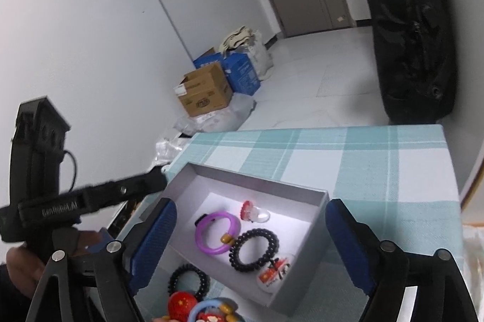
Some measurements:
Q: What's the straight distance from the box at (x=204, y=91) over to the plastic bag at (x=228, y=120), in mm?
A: around 208 millimetres
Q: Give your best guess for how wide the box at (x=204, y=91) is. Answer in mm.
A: around 291 millimetres
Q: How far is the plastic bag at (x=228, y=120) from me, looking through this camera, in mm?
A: around 1156 millimetres
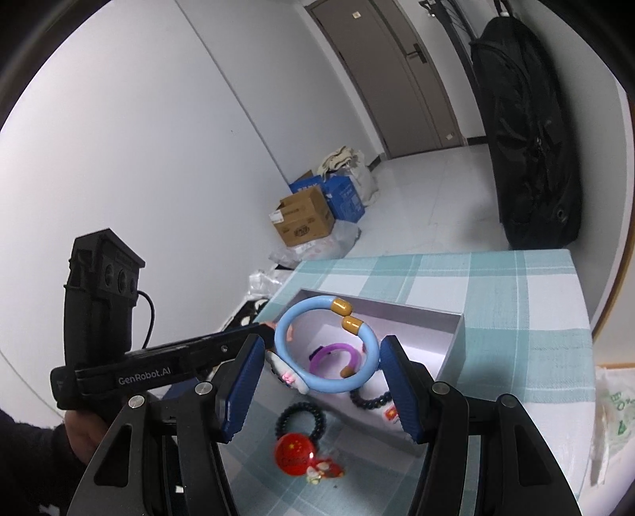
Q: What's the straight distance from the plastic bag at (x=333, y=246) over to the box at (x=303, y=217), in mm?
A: around 207 millimetres
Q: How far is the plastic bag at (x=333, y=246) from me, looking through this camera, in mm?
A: around 1182 millimetres
